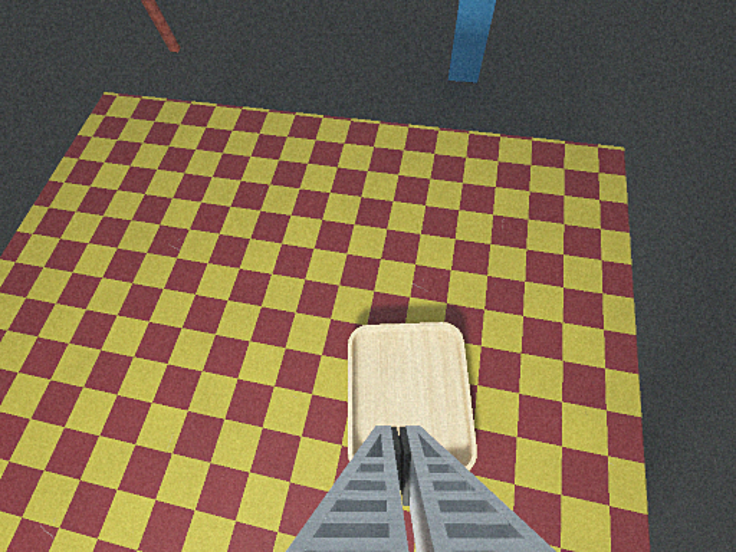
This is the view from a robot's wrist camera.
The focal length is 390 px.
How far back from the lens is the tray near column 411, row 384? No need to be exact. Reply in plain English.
I'd estimate 377 millimetres.
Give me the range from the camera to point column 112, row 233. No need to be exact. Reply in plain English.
Looks like 473 millimetres.
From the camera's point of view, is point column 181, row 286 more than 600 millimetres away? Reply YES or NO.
NO
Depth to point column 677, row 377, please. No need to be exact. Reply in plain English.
Roughly 1199 millimetres.
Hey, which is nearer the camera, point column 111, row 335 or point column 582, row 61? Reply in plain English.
Should be point column 111, row 335.
